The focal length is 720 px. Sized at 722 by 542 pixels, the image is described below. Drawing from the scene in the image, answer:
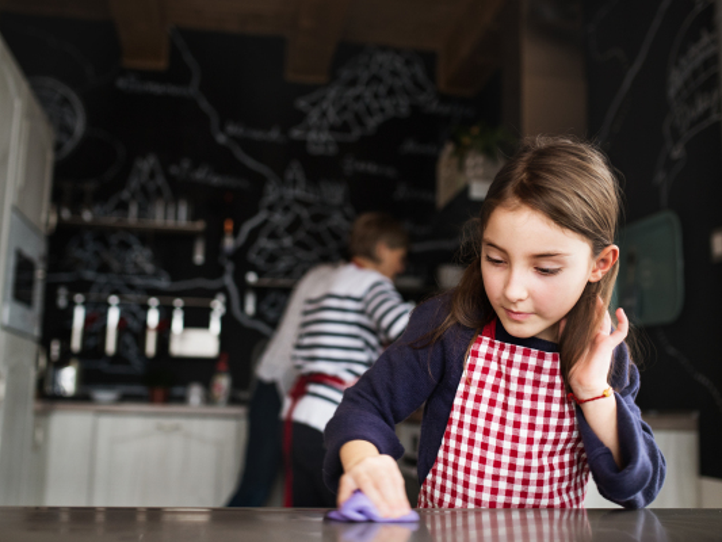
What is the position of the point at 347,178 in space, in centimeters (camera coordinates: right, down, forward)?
(-7, -51, 393)

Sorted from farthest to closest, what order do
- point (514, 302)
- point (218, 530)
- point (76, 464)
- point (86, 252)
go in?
point (86, 252) > point (76, 464) > point (514, 302) > point (218, 530)

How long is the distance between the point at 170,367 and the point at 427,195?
64.7 inches

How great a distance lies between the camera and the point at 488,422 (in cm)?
87

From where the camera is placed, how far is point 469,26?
12.0 feet

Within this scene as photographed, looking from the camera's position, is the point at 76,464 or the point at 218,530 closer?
the point at 218,530

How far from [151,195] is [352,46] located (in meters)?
1.41

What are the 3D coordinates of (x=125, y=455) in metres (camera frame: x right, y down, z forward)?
(-0.99, 0.78, 3.04)

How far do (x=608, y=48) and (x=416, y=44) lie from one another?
1.68 meters

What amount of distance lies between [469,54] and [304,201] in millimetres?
1155

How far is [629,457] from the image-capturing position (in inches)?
29.1

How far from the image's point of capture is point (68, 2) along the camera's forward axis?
12.3 feet

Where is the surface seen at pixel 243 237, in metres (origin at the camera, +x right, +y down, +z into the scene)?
(-0.62, -0.17, 3.78)

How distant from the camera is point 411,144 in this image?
402cm

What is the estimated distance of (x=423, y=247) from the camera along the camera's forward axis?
3.95 metres

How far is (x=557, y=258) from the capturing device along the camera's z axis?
2.47 feet

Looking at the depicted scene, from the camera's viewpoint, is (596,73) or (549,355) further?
(596,73)

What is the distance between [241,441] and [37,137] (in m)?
1.48

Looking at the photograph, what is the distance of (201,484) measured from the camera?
3048 millimetres

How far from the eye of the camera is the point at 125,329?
11.8ft

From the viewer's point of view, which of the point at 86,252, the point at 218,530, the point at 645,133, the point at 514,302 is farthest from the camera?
the point at 86,252

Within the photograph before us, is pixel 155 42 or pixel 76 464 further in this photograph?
pixel 155 42

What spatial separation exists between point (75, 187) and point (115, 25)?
35.2 inches
